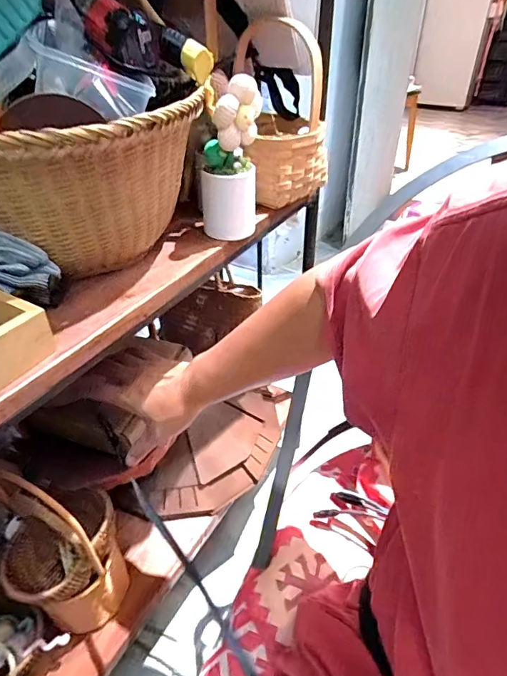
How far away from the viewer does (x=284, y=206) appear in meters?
0.631

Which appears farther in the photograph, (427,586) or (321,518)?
(321,518)

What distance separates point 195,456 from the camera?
82.8cm

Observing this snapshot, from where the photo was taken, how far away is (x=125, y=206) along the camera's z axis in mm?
420

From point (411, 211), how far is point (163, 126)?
1.037 feet

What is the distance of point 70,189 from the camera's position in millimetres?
375

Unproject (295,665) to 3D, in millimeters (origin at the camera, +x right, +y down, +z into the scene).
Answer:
(36, 280, 392)

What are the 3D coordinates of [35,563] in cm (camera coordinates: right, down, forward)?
(-30.2, 31.2, 62.3)

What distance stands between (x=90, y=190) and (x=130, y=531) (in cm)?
59.8

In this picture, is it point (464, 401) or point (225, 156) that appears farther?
point (225, 156)

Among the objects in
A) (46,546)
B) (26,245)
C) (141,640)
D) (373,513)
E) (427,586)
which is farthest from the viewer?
(141,640)

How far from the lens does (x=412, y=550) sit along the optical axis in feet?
1.002

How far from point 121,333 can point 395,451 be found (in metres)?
0.267

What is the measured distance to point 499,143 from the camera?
533 mm

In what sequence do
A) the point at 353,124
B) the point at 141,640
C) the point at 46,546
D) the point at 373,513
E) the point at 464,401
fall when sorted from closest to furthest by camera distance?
the point at 464,401, the point at 373,513, the point at 46,546, the point at 141,640, the point at 353,124

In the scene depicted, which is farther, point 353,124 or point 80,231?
point 353,124

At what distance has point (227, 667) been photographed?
48.8 cm

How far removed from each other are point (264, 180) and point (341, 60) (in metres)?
1.226

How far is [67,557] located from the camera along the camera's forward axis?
24.42 inches

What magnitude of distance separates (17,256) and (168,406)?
0.770ft

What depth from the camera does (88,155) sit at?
35.3cm

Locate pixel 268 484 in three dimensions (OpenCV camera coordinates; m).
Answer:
(0.034, 0.342, 1.056)

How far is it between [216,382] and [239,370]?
3.5 centimetres
